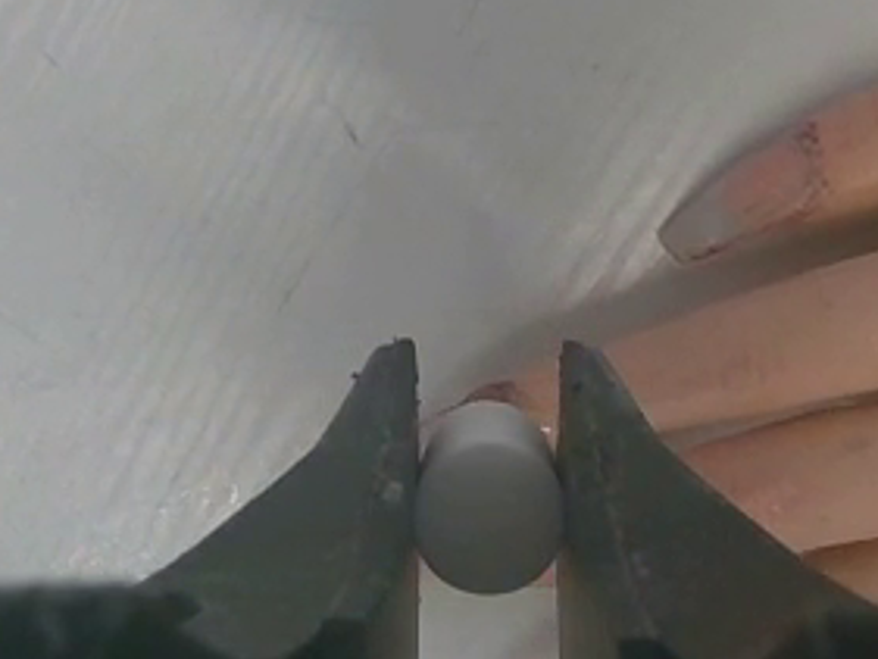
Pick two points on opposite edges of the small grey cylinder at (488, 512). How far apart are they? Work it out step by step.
True size ≈ 1.9 cm
Endpoints: (488, 401), (488, 591)
Size in pixels = 591 - 401 = 190 px
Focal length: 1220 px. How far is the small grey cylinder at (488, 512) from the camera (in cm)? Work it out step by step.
Depth = focal length · true size / size in pixels = 1220 · 1.9 / 190 = 12.2 cm
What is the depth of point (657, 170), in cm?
18.5
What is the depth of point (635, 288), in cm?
18.7
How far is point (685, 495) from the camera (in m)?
0.098
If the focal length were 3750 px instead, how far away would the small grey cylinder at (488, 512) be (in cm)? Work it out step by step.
Depth = focal length · true size / size in pixels = 3750 · 1.9 / 190 = 37.5 cm
